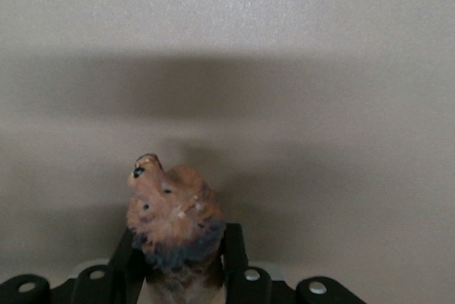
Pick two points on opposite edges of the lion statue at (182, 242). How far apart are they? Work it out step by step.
Real size ≈ 3.3 cm
Opposite edges: (133, 243), (220, 242)
Size in the image = √((220 − 133)² + (243 − 242)²) = 87 px
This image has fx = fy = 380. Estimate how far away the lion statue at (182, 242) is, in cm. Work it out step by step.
Depth = focal length × real size / size in the image = 380 × 3.3 / 87 = 14.4 cm
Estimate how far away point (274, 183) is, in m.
0.18
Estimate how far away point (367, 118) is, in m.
0.18
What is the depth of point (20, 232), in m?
0.19
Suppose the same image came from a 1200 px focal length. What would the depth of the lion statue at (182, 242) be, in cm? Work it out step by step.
Depth = focal length × real size / size in the image = 1200 × 3.3 / 87 = 45.5 cm
